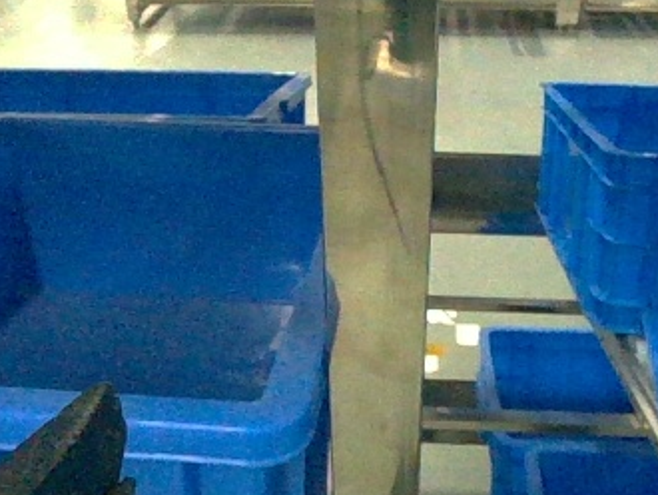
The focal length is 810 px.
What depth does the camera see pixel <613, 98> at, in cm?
It's 105.0 cm away.
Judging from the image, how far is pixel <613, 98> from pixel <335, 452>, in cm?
~85.0 cm
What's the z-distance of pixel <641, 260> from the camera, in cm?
Estimated at 68.3 cm.
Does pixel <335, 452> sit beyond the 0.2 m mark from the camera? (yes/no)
Yes.
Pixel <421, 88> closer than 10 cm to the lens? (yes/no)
No.
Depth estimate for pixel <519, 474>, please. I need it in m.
0.953 m.
